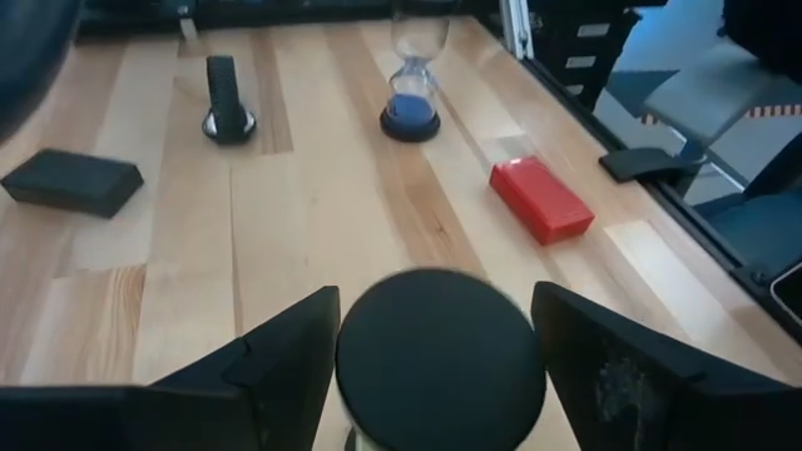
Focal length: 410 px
Which side of the red block located at (553, 212), left or right, should a spoon go if it must sit between the red block located at (553, 212) and the blue-sand timer in the picture?
1. right
2. left
-> 2
For a person standing opposite the camera and facing it, which side of the red block located at (553, 212) is the blue-sand timer on from their point of view, right or left?
1. right
2. left
-> 1
